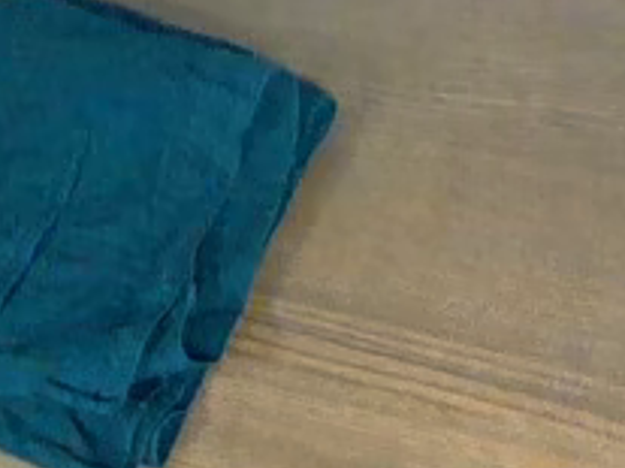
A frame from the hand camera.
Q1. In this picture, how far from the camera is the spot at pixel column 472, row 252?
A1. 56.7 centimeters

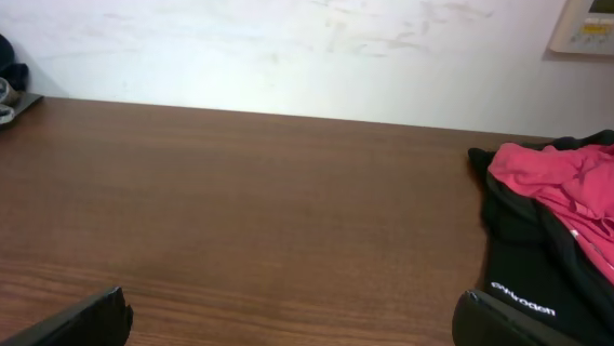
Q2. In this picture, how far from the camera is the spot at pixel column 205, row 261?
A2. 32.3 centimeters

